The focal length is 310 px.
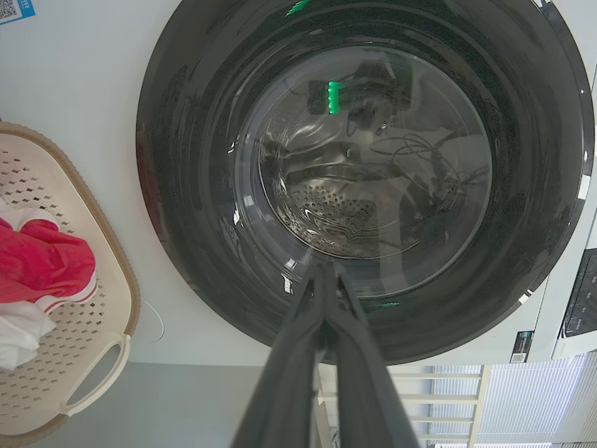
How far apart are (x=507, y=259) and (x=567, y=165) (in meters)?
0.110

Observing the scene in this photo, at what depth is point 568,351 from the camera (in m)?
0.371

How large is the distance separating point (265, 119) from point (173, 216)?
0.146 metres

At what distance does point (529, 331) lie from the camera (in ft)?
1.199

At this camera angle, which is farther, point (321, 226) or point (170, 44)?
point (321, 226)

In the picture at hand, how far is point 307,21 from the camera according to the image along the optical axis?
0.828 ft

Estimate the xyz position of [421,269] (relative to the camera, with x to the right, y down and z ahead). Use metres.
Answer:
(0.151, 0.057, 0.358)

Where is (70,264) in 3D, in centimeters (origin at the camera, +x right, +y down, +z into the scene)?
(-23.8, 4.3, 34.2)

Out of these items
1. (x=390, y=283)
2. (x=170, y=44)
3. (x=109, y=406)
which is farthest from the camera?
(x=109, y=406)

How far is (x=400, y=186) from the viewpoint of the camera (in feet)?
1.107

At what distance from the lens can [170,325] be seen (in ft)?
1.609

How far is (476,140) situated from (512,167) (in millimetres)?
44

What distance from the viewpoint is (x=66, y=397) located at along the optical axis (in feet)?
1.147

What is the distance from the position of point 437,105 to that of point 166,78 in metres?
0.257

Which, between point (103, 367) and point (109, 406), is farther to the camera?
point (109, 406)

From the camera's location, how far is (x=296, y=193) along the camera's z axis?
374 mm

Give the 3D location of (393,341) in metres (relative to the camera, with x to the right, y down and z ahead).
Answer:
(0.118, 0.148, 0.369)

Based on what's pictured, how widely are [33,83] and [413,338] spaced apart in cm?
52.4

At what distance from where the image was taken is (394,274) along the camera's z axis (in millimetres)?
373

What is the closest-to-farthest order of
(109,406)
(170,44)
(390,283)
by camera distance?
(170,44) → (390,283) → (109,406)

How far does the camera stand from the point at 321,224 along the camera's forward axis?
1.262 feet

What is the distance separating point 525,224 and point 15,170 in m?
0.536
